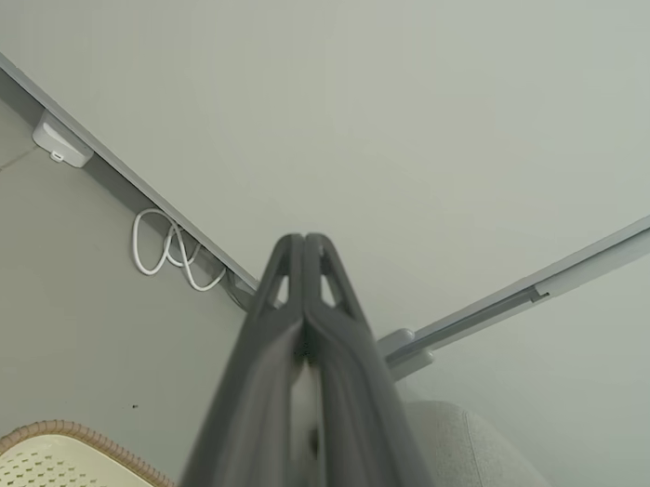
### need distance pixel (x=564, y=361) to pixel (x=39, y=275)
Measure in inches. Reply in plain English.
The direct distance between pixel (x=564, y=361) and pixel (x=39, y=275) works out to 39.7 inches.

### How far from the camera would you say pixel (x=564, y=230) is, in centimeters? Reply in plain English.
In this image, the depth of pixel (x=564, y=230) is roughly 80.8 centimeters.

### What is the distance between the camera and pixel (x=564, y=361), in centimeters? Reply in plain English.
From the viewpoint of this photo, pixel (x=564, y=361) is 100.0 centimeters away.

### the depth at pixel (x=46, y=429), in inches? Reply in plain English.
The depth of pixel (x=46, y=429) is 15.2 inches.

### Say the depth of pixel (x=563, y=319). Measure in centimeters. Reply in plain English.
In this image, the depth of pixel (x=563, y=319) is roughly 92.9 centimeters.

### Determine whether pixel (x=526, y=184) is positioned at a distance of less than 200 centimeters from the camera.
yes

